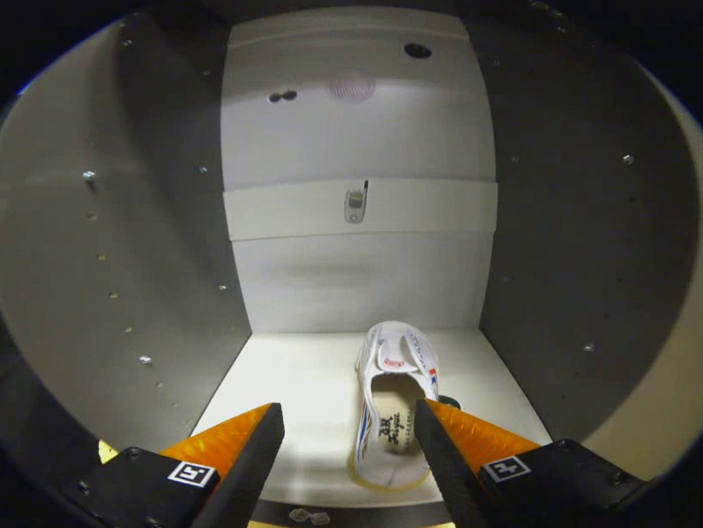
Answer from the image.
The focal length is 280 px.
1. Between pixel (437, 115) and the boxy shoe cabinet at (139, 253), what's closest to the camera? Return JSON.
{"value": "boxy shoe cabinet at (139, 253)"}
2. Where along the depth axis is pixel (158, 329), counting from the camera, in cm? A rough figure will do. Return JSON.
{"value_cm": 19}
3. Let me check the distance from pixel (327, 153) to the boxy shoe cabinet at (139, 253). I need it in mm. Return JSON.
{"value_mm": 239}
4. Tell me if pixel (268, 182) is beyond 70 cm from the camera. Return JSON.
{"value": false}
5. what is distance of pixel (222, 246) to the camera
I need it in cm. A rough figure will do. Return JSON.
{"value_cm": 33}
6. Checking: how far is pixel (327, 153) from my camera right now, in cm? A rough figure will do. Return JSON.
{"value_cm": 31}
